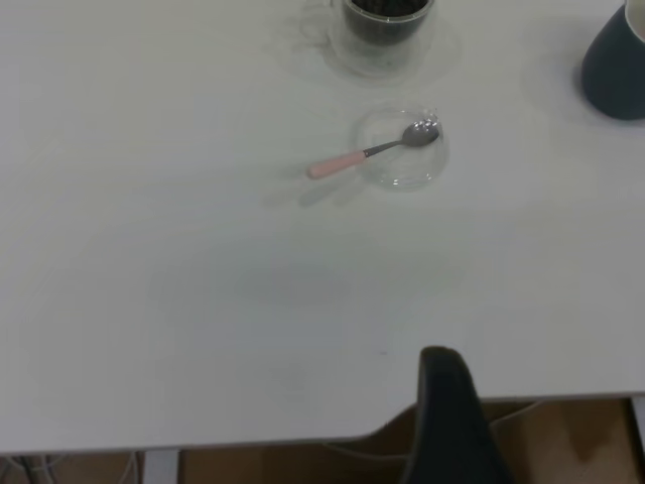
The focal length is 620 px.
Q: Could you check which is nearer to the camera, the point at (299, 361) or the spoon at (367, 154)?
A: The point at (299, 361) is closer.
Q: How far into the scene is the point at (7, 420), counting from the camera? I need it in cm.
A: Roughly 43.3 centimetres.
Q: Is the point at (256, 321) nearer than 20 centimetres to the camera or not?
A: no
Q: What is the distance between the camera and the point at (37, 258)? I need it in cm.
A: 48.5 centimetres or so.
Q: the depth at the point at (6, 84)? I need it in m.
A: I'd say 0.553 metres.
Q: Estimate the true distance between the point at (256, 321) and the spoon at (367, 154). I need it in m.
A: My estimate is 0.179 metres.
